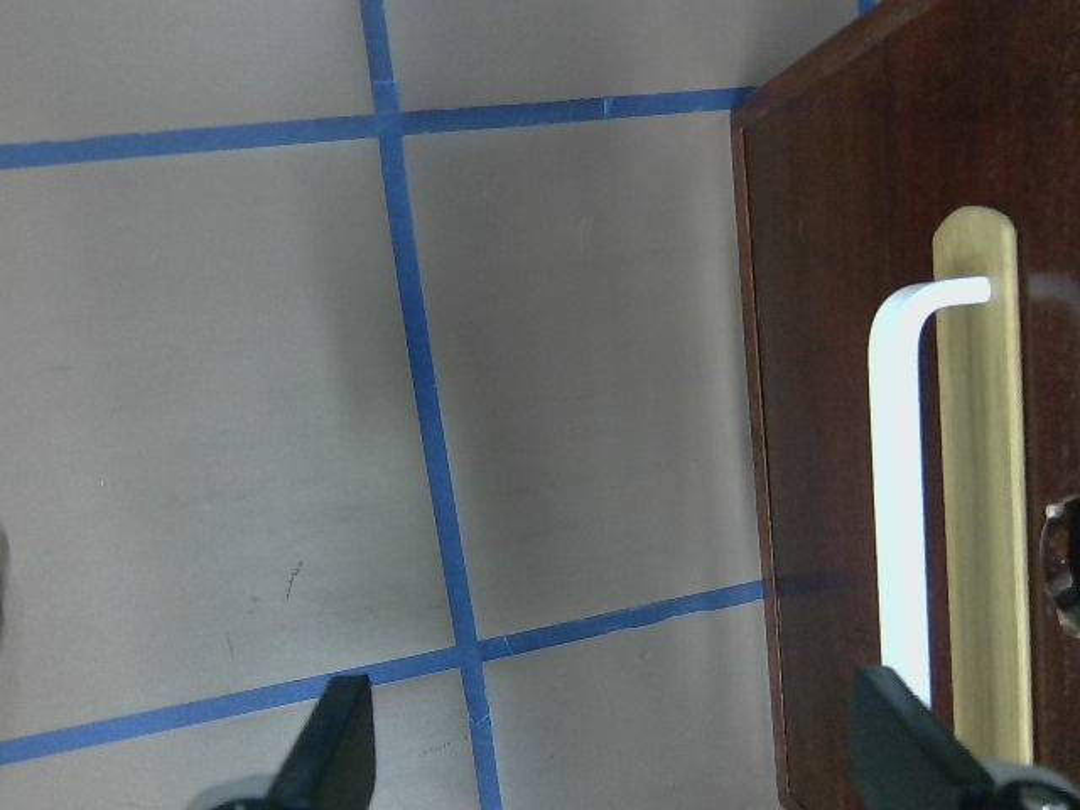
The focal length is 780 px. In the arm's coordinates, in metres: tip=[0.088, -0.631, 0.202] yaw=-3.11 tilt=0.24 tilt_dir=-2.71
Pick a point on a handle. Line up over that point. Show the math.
Handle: at (901, 319)
Spot straight below the gripper: (478, 527)
Gap right in the image ≈ 0.096 m
Gap up in the image ≈ 0.079 m
Image right, in the arm's axes = (cos(yaw), sin(yaw)) = (cos(-3.11), sin(-3.11)) = (-1.000, -0.032)
Image up, in the arm's axes = (-sin(yaw), cos(yaw)) = (0.032, -1.000)
Move = gap right × image right + gap up × image up = 0.096 × (-1.000, -0.032) + 0.079 × (0.032, -1.000) = (-0.093, -0.082) m
Goal = tip + move = (0.088, -0.631) + (-0.093, -0.082) = (-0.005, -0.713) m
Length of the move = √((-0.093)² + (-0.082)²) = 0.124 m
Lined up before the move (within 0.02 m)? 0.124 ≥ 0.02, so no
